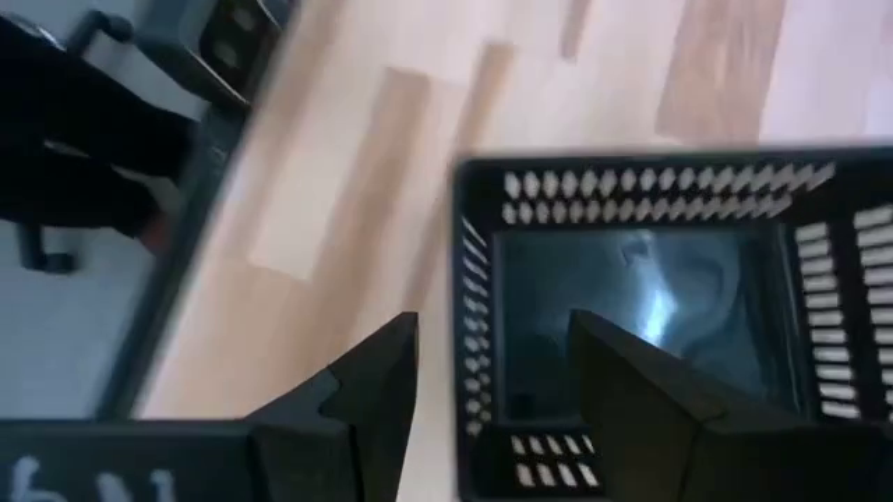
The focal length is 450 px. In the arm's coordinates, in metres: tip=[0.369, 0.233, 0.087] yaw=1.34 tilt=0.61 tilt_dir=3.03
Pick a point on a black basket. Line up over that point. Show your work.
Black basket: at (723, 246)
Where the gripper would land: (491, 346)
Error right in the image ≈ 0.107 m
Error up in the image ≈ 0.046 m
Image right, in the arm's axes = (cos(yaw), sin(yaw)) = (cos(1.34), sin(1.34)) = (0.229, 0.973)
Image up, in the arm's axes = (-sin(yaw), cos(yaw)) = (-0.973, 0.229)
Move = error right × image right + error up × image up = 0.107 × (0.229, 0.973) + 0.046 × (-0.973, 0.229) = (-0.020, 0.115) m
Target = tip + move = (0.369, 0.233) + (-0.020, 0.115) = (0.349, 0.348) m
Length of the move = √((-0.020)² + 0.115²) = 0.117 m
Lined up already (within 0.02 m)? 0.117 ≥ 0.02, so no
